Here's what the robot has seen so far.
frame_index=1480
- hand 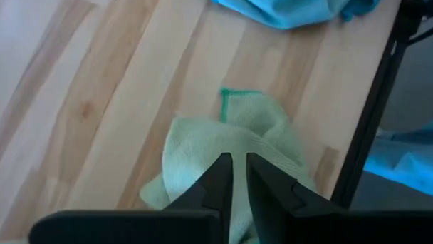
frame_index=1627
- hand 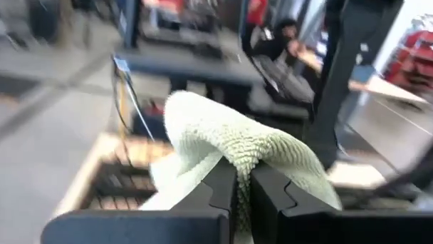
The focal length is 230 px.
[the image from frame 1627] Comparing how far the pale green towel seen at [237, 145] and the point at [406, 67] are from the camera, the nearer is the pale green towel seen at [237, 145].
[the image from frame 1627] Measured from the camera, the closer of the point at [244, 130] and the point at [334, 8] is the point at [244, 130].
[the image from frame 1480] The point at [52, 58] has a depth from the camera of 0.220 m.
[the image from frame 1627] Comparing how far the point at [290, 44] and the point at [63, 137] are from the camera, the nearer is the point at [63, 137].
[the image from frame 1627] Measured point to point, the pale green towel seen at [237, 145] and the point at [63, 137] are 2.120 m apart.
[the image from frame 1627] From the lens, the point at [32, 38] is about 3.574 m away.
